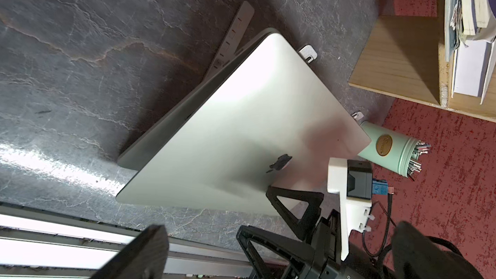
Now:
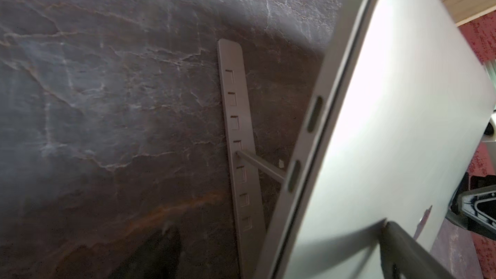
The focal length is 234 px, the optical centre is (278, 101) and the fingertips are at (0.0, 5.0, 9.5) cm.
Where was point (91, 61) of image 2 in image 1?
out of view
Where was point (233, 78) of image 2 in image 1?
[239, 24]
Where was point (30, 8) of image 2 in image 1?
out of view
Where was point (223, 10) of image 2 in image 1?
out of view
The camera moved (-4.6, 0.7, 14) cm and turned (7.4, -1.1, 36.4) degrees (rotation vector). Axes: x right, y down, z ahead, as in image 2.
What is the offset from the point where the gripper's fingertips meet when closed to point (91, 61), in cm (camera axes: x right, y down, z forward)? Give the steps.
Match in image 1: out of view, so can't triangulate
Depth by eye ≈ 12.3 cm
Right of the camera ≈ -9.9 cm
Down from the camera ≈ -1.9 cm
Offset = (right, down, depth) − fingertips = (-9.9, -1.9, 12.3) − (0.0, 5.0, 9.5) = (-9.9, -6.9, 2.8) cm
Would closing now pinch that exact spot? no
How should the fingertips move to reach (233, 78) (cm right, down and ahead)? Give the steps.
Match in image 1: (239, 24)
Lens distortion: small, but non-square pixels can throw off triangulation
Depth by eye ≈ 18.1 cm
Right of the camera ≈ -3.5 cm
Down from the camera ≈ -1.6 cm
Offset = (right, down, depth) − fingertips = (-3.5, -1.6, 18.1) − (0.0, 5.0, 9.5) = (-3.5, -6.6, 8.6) cm
Would closing now pinch that exact spot? no
